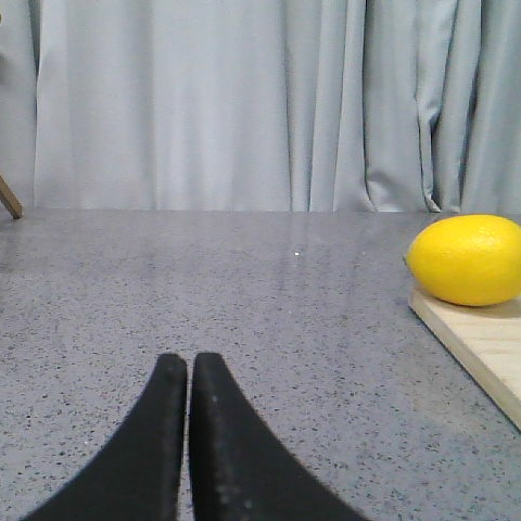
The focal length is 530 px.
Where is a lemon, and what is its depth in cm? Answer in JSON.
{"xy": [468, 259], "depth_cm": 37.0}
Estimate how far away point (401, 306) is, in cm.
44.3
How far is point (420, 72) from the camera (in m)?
0.70
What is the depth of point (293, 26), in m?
0.73
